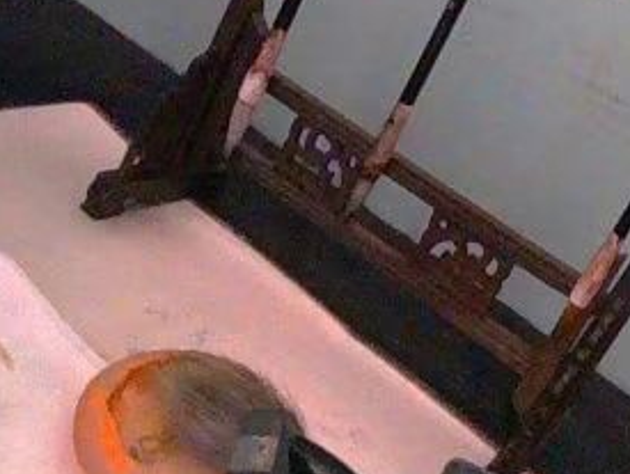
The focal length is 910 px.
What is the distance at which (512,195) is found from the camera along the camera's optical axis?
602mm

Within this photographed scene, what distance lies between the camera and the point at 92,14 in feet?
2.54

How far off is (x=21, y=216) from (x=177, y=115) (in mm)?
95

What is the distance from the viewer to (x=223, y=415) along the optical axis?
13.96 inches

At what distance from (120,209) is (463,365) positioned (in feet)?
0.70

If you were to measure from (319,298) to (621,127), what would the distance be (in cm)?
21.9

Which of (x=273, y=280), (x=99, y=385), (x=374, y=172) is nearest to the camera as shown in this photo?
(x=99, y=385)

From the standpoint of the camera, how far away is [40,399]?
0.38m

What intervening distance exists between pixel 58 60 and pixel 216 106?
20.9 centimetres

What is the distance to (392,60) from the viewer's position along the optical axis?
0.63 metres

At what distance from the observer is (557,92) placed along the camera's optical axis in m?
0.57

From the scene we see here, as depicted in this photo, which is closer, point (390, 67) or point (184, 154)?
point (184, 154)

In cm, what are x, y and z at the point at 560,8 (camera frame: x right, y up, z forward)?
(15.8, 14.8, 55.9)

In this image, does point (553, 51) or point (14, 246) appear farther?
point (553, 51)

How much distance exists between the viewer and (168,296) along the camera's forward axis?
47.2 centimetres

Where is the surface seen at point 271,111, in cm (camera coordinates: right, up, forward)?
(-3.2, 9.7, 69.5)

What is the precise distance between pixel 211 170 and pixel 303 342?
118 millimetres

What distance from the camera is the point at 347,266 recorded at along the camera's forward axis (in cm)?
56.9

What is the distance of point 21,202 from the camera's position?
1.611ft

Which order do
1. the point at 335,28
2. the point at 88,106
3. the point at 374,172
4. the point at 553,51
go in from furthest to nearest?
the point at 335,28
the point at 88,106
the point at 553,51
the point at 374,172

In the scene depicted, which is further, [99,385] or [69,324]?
[69,324]

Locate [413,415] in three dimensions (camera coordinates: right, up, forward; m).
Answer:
(0.051, -0.090, 0.463)

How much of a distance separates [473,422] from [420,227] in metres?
0.20
